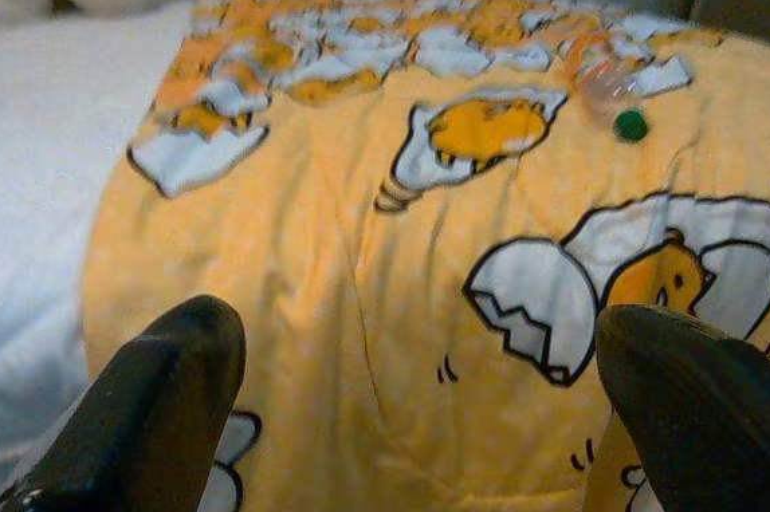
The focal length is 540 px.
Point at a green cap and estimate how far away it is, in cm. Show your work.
Pixel: (629, 126)
Opposite edges: (619, 114), (641, 137)
Apparent size = √((641 - 619)² + (137 - 114)²) = 32 px
Real size ≈ 3.2 cm
Distance from the camera = focal length × real size / apparent size = 540 × 3.2 / 32 = 54.0 cm
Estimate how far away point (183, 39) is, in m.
0.905
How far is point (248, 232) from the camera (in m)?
0.406
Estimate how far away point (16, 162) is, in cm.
52.5
